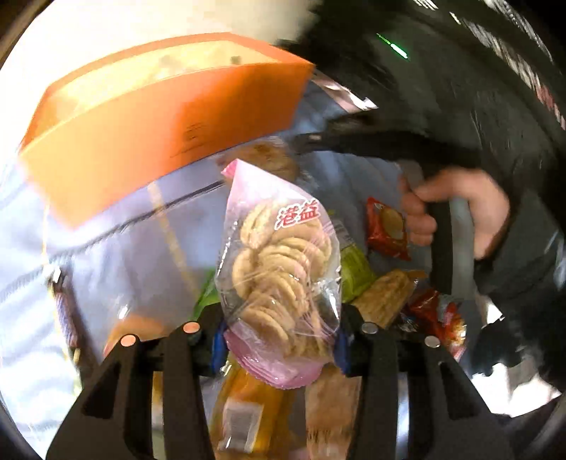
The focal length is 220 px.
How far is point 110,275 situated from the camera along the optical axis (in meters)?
0.147

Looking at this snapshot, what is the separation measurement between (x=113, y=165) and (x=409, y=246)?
31.5 cm

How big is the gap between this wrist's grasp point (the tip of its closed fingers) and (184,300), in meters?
0.085

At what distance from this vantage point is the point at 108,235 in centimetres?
16.0

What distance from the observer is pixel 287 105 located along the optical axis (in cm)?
23.6

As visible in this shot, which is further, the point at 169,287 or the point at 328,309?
the point at 169,287

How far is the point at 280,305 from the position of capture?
0.097 metres

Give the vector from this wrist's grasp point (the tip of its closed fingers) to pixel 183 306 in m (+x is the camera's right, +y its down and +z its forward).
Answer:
(-0.078, 0.023, 0.025)

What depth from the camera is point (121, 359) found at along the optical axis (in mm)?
61

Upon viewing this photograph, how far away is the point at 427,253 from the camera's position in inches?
8.97

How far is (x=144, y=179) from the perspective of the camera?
0.600ft

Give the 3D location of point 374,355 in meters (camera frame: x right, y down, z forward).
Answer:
(0.035, 0.045, 0.066)

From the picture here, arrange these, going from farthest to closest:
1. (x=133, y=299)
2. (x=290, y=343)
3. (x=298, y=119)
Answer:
(x=298, y=119) → (x=133, y=299) → (x=290, y=343)

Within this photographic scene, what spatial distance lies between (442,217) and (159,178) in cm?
26.9

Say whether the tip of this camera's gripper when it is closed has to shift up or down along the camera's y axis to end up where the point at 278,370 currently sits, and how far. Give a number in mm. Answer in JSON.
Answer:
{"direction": "down", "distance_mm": 32}

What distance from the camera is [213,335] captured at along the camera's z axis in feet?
0.283

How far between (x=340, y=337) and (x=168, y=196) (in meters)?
0.196

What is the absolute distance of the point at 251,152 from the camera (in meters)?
0.226

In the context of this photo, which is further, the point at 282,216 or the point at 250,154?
the point at 250,154

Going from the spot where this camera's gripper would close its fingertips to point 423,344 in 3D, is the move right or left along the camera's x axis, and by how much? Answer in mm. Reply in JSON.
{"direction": "right", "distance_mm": 61}

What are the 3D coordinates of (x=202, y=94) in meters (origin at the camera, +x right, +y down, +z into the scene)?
(-0.068, -0.121, 0.151)

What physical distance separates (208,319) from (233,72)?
0.192m

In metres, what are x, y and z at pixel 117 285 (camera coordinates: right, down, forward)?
(-0.142, 0.044, 0.147)

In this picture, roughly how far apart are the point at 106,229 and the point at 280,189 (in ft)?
0.574

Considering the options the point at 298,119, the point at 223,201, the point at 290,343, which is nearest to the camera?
the point at 290,343

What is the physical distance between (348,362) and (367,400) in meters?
0.025

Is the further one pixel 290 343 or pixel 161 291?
pixel 161 291
